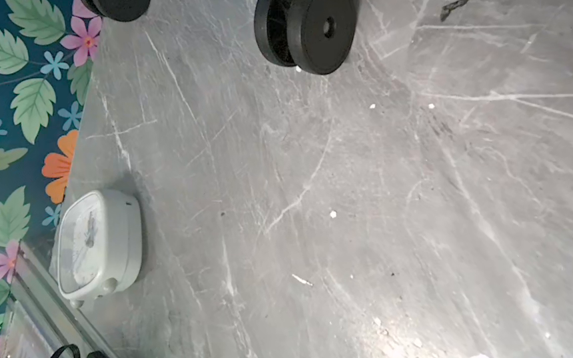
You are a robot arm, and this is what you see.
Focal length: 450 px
(1) What's the as-the-crow-flies distance from the spot at (82, 17) to the spot at (400, 270) in cm? Number only.
Solution: 50.9
(2) What's the as-the-crow-flies distance from the spot at (248, 349) to the spot at (326, 140) in cm? Number only.
Solution: 16.4
(3) What's the as-the-crow-flies distance from the spot at (416, 219) to the spot at (268, 37) in cm? Number only.
Solution: 14.1
(4) How much distance separates the camera from the spot at (82, 17) in cm? Number only.
Solution: 57.5
(5) What is the depth value of the spot at (326, 140) in cm? Number only.
Solution: 31.5
(6) What is the depth separation between the spot at (416, 219) and the spot at (248, 349), the farther of the two in cm? Number only.
Solution: 8.4
(7) Determine whether the spot at (268, 37) is positioned at a distance of less than 10 cm from the camera.
Solution: No
(8) Looking at this photo, would you say the spot at (216, 323) is nearer to the camera than the spot at (400, 270)?
Solution: No
